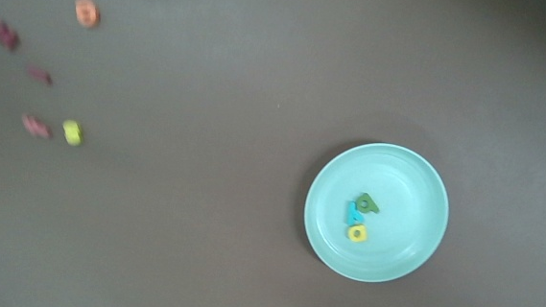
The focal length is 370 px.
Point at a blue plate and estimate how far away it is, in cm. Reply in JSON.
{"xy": [406, 188], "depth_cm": 52.4}
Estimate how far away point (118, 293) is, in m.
0.569
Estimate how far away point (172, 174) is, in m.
0.524
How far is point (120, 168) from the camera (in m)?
0.522
